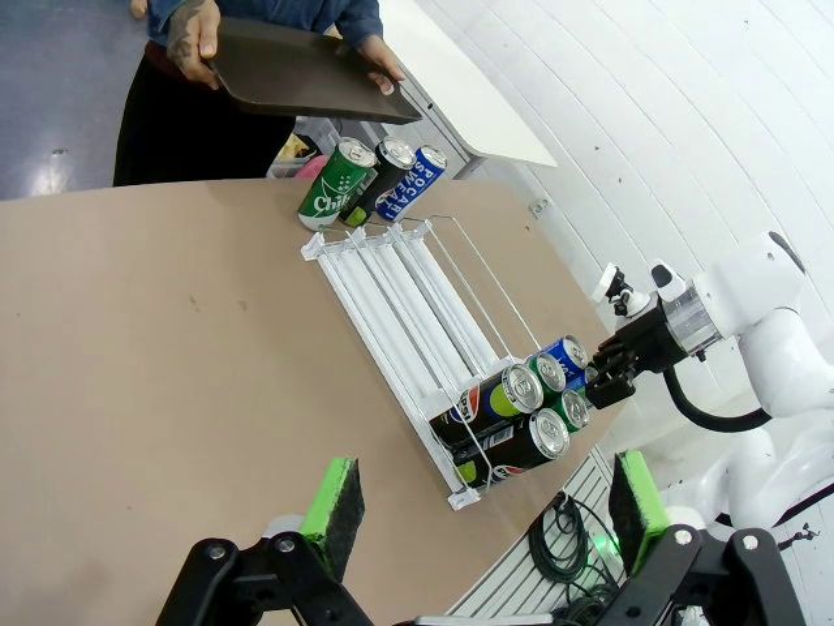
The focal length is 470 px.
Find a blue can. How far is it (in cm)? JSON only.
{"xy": [566, 351], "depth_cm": 59.2}
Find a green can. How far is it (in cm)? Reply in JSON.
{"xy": [571, 407], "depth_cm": 53.1}
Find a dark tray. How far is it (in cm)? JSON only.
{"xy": [279, 71], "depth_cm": 56.0}
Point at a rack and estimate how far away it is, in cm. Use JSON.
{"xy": [424, 338], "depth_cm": 64.1}
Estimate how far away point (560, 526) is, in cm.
83.0
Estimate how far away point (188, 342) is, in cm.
43.5
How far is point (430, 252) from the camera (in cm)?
76.4
